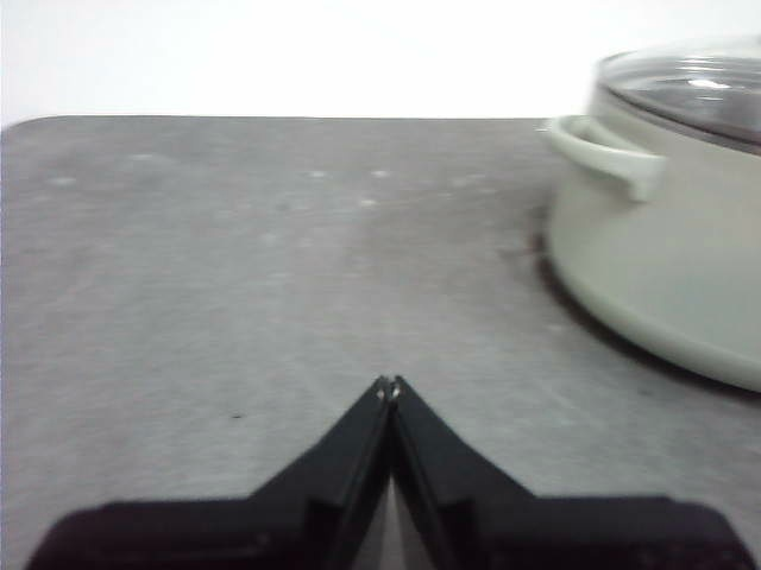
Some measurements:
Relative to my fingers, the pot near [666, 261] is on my right.
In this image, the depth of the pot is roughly 28 cm.
